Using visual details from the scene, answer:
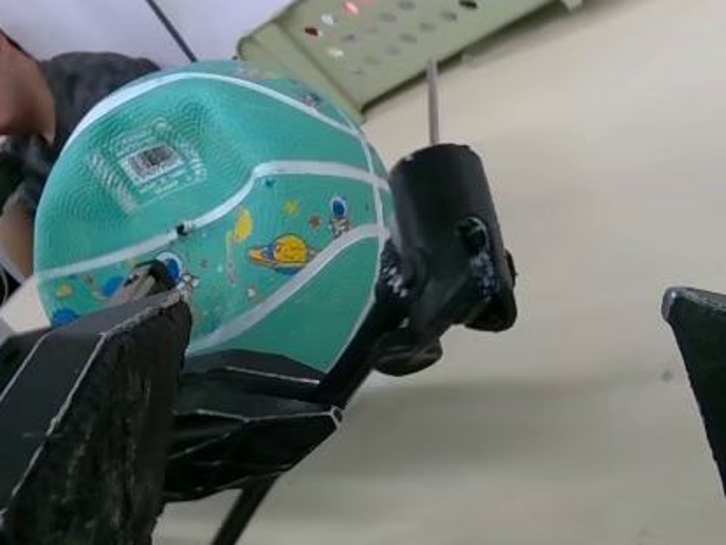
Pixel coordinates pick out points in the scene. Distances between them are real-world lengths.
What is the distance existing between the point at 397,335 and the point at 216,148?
15.5 cm

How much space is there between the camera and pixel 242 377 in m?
0.166

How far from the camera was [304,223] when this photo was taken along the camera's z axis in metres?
0.247

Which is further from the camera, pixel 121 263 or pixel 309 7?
pixel 309 7

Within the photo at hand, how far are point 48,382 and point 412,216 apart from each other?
0.068 m

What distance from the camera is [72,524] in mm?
63

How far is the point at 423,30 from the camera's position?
1.818 feet

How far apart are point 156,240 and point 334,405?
0.148 m

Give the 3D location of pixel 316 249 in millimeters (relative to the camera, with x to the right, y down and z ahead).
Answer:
(-17, -8, 246)

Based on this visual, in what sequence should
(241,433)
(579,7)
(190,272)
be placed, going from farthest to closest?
(579,7) > (190,272) > (241,433)

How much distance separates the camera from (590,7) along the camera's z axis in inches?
20.44

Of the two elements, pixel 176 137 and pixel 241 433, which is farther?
pixel 176 137

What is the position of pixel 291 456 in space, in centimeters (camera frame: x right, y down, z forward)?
(-1.6, 4.2, 15.9)

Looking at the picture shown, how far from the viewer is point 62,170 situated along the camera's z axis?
11.20 inches

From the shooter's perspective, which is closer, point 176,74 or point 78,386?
point 78,386

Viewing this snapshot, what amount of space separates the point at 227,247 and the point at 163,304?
0.164 metres

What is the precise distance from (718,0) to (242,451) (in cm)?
42.1

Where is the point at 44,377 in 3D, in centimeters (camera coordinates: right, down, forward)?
(-3.1, 1.0, 6.7)

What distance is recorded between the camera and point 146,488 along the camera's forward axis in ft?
0.263

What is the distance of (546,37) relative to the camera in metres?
0.524

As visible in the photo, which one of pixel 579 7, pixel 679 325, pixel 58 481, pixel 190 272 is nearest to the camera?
pixel 58 481

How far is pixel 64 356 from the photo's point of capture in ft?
0.232

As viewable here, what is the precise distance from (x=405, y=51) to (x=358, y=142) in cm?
31.9
